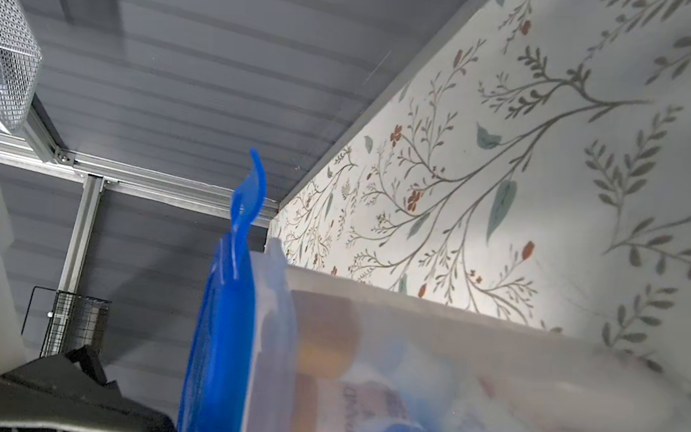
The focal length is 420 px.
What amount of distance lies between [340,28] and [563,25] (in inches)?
8.40

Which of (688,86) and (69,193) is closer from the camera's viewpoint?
(688,86)

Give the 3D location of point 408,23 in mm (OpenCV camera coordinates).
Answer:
(47, -154, 407)

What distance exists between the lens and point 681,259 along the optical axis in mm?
174

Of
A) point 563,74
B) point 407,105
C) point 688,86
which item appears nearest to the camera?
point 688,86

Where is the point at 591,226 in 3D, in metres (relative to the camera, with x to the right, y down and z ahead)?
(0.095, 0.005, 0.207)

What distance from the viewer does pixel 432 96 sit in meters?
0.353

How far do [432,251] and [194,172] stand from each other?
0.585 m

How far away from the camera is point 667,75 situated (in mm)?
195

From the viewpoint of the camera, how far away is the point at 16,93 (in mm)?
361

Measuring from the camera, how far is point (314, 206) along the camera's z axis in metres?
0.581

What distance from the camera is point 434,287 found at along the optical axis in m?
0.294

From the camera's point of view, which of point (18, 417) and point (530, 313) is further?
point (530, 313)

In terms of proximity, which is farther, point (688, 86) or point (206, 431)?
point (688, 86)

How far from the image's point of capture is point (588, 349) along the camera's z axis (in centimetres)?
17.4

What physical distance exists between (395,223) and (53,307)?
2.134 feet

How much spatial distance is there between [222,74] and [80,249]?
1.575 feet

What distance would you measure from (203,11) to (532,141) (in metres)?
0.309

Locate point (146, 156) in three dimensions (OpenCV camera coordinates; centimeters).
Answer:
(-36.6, -10.4, 72.9)

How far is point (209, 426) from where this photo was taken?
8.9cm

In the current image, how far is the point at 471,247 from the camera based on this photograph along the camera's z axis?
272 mm

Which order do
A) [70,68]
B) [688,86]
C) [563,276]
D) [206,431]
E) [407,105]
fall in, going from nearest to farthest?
[206,431] → [688,86] → [563,276] → [407,105] → [70,68]

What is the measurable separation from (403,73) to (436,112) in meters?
0.083
